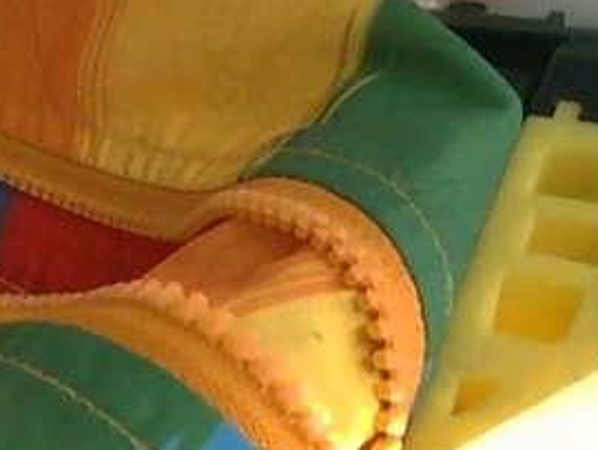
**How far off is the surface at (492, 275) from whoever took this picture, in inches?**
about 4.4 inches

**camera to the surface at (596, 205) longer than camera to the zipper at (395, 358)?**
yes

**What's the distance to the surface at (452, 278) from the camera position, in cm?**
about 10.8 centimetres

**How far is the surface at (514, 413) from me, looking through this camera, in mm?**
about 100 millimetres

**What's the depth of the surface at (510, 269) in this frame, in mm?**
about 113 millimetres

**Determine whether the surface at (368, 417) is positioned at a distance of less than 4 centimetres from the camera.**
no

